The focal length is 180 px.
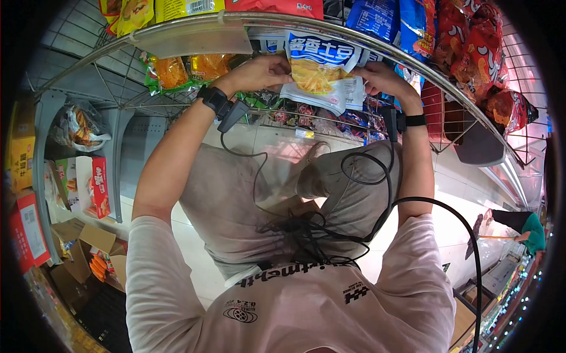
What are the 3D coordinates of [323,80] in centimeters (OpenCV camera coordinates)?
(8.3, -19.5, 31.8)

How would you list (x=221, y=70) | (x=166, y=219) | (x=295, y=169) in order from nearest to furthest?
1. (x=166, y=219)
2. (x=221, y=70)
3. (x=295, y=169)

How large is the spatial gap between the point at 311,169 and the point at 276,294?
50.2cm

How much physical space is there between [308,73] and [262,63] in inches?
3.77

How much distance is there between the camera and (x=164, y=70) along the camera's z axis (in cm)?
32.5

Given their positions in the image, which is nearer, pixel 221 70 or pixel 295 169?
pixel 221 70

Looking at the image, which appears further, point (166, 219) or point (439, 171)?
point (439, 171)

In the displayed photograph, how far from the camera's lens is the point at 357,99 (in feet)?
1.275

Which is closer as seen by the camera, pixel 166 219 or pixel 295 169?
pixel 166 219

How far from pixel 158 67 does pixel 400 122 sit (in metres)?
0.572

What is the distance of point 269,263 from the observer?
0.425 m

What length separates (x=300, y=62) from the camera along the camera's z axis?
306mm

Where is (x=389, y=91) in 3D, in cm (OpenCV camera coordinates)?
(20.9, -16.9, 27.6)

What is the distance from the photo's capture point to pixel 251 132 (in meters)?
0.845

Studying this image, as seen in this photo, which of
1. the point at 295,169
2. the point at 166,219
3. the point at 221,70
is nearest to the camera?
the point at 166,219

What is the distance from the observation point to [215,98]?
0.895ft

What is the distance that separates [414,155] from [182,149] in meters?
0.407

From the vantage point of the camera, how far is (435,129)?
1.363 ft

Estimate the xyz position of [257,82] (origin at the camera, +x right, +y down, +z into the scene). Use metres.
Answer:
(-0.045, -0.177, 0.301)

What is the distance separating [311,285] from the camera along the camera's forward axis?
0.967ft

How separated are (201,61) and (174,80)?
0.092 m

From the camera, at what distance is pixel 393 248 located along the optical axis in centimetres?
28.7

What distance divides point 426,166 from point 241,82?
0.381 m
